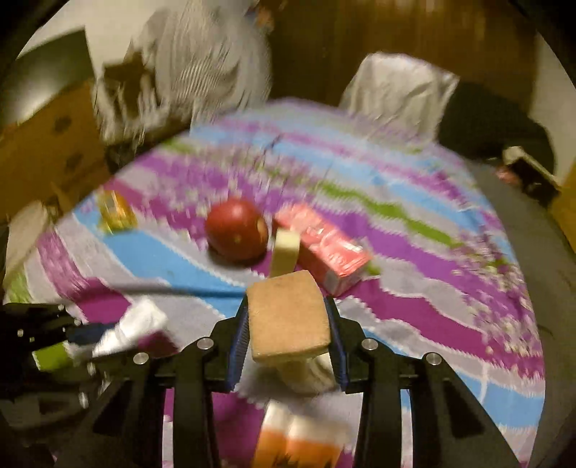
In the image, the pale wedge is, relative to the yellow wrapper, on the right.
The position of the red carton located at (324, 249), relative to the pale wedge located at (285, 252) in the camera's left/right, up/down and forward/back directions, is 4.3 centimeters to the right, 0.3 centimeters up and 2.0 centimeters forward.
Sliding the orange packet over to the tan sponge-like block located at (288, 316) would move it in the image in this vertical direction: up.
